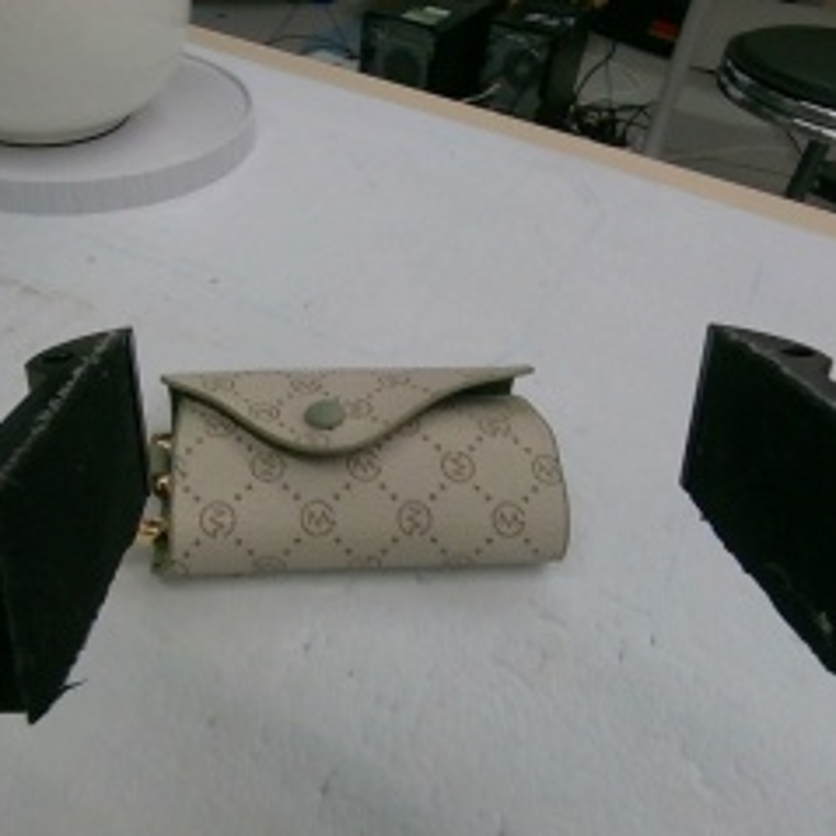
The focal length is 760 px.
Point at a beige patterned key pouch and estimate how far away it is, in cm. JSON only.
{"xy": [334, 466], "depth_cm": 19.0}
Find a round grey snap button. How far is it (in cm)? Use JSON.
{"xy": [323, 414], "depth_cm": 19.3}
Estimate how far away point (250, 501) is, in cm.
18.5
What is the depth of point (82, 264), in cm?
28.9
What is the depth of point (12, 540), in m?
0.074
